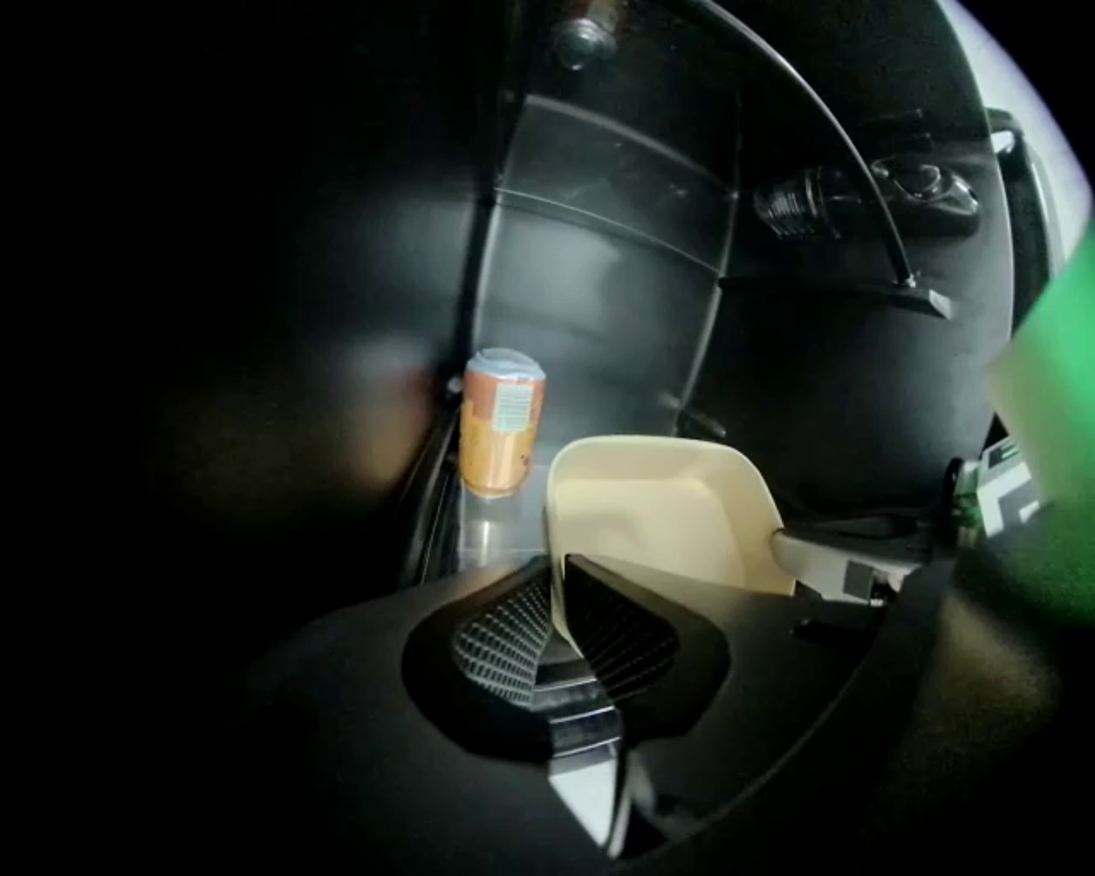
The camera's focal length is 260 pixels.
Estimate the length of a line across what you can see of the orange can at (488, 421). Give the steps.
Actual span ~ 5.7 cm
Edge pixels: (460, 418), (535, 427)
Span in the image = sqrt((535 - 460)**2 + (427 - 418)**2) = 76 px
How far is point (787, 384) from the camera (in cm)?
19.8
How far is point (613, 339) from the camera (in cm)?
27.4
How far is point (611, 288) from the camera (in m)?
0.250
